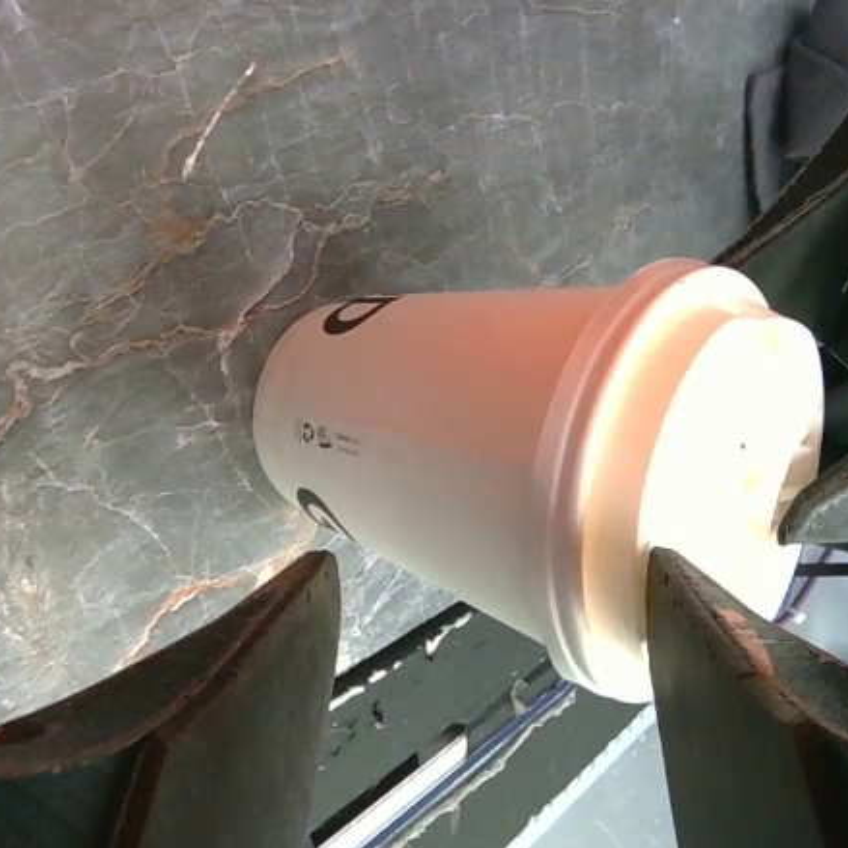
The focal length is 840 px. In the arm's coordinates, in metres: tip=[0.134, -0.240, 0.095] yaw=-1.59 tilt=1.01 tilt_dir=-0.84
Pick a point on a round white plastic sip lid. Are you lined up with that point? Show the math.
Round white plastic sip lid: pixel (680, 439)
Where the gripper would land if lowered straight down: (487, 570)
Gap right in the image ≈ 0.022 m
Gap up in the image ≈ 0.023 m
Image right, in the arm's axes = (cos(yaw), sin(yaw)) = (cos(-1.59), sin(-1.59)) = (-0.019, -1.000)
Image up, in the arm's axes = (-sin(yaw), cos(yaw)) = (1.000, -0.019)
Move = gap right × image right + gap up × image up = 0.022 × (-0.019, -1.000) + 0.023 × (1.000, -0.019) = (0.023, -0.022) m
New position = tip + move = (0.134, -0.240) + (0.023, -0.022) = (0.157, -0.262) m
Distance to move = √(0.023² + (-0.022)²) = 0.032 m
Lined up (within 0.02 m)? 0.032 ≥ 0.02, so no
